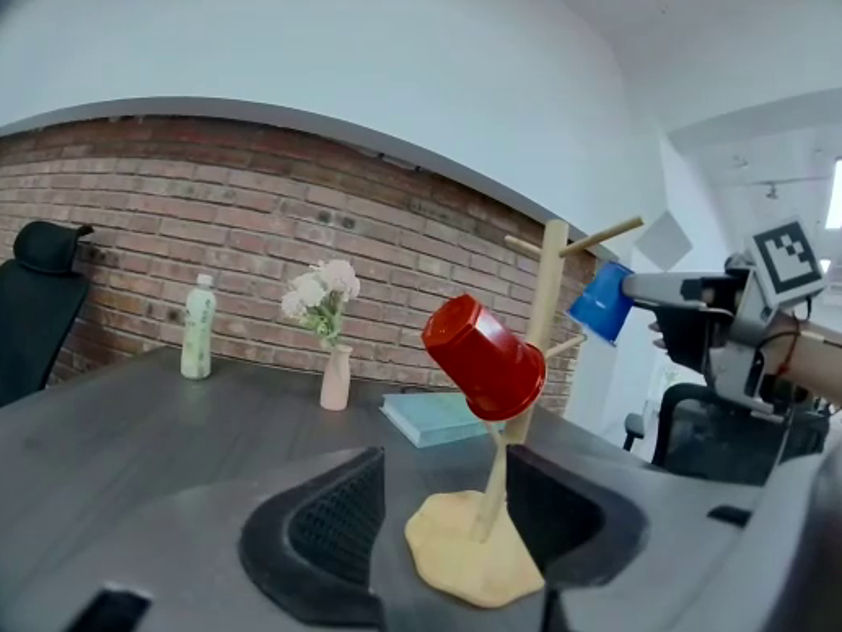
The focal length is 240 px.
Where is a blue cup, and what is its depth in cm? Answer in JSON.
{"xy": [600, 310], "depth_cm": 22.0}
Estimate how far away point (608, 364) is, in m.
0.915
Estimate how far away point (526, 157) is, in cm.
70.0
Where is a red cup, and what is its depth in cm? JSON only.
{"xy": [499, 373], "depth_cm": 15.6}
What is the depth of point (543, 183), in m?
0.733
